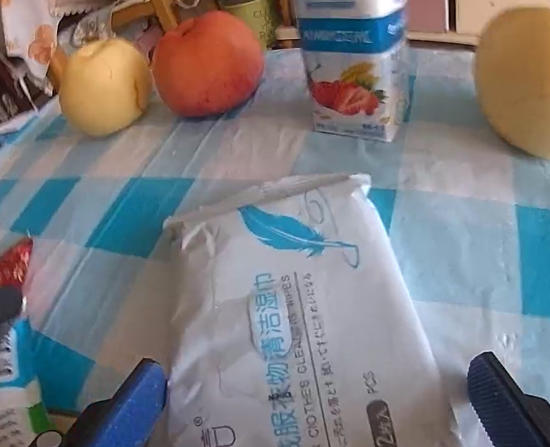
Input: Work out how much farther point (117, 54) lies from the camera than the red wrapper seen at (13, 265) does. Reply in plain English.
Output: About 6.4 cm further away.
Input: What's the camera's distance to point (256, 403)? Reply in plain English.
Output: Maybe 9.9 cm.
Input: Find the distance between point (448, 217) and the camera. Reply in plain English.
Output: Close to 14.9 cm.
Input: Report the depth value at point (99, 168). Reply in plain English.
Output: 25.8 cm from the camera.
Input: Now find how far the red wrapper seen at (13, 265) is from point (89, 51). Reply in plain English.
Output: My estimate is 17.1 cm.
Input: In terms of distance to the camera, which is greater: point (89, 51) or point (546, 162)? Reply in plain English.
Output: Point (89, 51), I'd say.
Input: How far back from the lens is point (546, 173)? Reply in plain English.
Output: Point (546, 173) sits about 14.9 cm away.
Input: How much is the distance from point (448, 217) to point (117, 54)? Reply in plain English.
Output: Around 25.5 cm.
